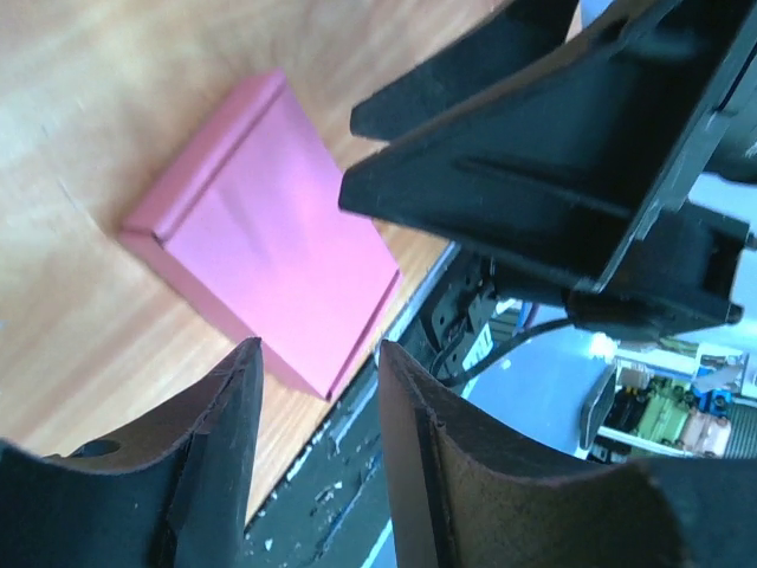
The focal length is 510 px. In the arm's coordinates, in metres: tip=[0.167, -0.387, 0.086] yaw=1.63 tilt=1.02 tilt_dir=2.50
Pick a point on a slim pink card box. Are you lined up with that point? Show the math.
Slim pink card box: pixel (278, 263)
Going straight down, the gripper lands at: (171, 305)
Offset right in the image ≈ 0.036 m
Offset up in the image ≈ 0.016 m
Image right, in the arm's axes = (cos(yaw), sin(yaw)) = (cos(1.63), sin(1.63)) = (-0.059, 0.998)
Image up, in the arm's axes = (-sin(yaw), cos(yaw)) = (-0.998, -0.059)
Move = offset right * image right + offset up * image up = 0.036 * (-0.059, 0.998) + 0.016 * (-0.998, -0.059) = (-0.018, 0.035) m
Target = tip + move = (0.167, -0.387) + (-0.018, 0.035) = (0.149, -0.352) m
Distance to move = sqrt((-0.018)^2 + 0.035^2) = 0.039 m
Lined up (within 0.02 m)? 0.039 >= 0.02, so no
